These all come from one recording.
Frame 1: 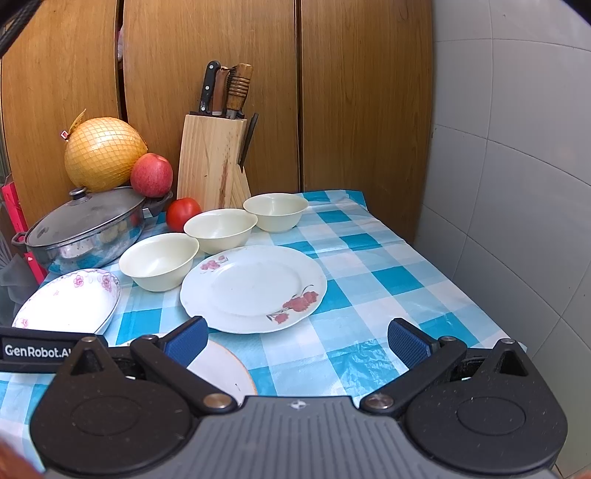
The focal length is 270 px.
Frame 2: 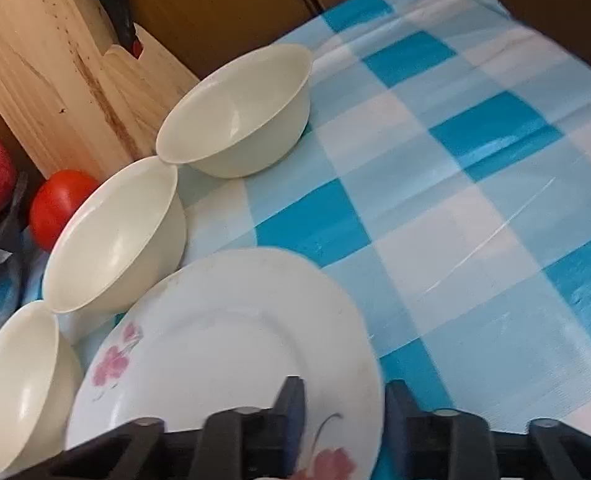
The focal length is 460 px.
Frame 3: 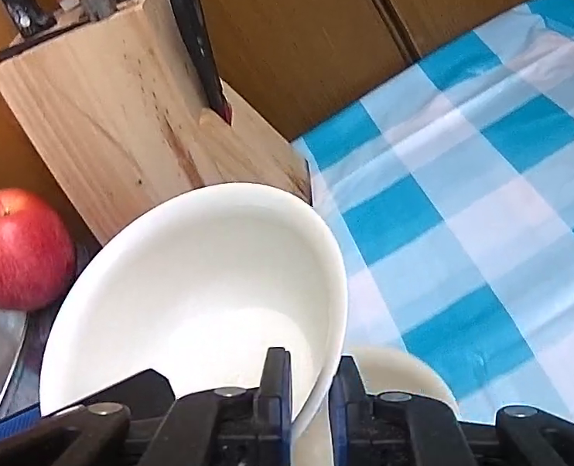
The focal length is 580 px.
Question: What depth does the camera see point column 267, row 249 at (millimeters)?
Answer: 179

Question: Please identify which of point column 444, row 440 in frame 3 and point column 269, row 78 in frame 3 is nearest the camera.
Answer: point column 444, row 440 in frame 3

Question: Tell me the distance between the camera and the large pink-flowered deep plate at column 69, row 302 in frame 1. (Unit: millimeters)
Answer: 281

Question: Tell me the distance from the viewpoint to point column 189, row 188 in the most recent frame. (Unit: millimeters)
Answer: 375

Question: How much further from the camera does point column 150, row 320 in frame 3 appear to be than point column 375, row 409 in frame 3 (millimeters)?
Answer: 90

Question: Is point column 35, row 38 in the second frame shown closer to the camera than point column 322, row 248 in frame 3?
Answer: nope

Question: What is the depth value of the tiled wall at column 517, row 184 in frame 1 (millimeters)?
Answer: 415

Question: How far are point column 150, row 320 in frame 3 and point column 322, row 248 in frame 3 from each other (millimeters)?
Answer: 73

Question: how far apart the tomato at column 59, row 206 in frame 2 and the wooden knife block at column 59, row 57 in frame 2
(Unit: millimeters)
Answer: 111

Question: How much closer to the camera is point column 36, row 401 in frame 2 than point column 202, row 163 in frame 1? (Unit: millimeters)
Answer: 200

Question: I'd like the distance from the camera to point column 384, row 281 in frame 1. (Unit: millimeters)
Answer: 354

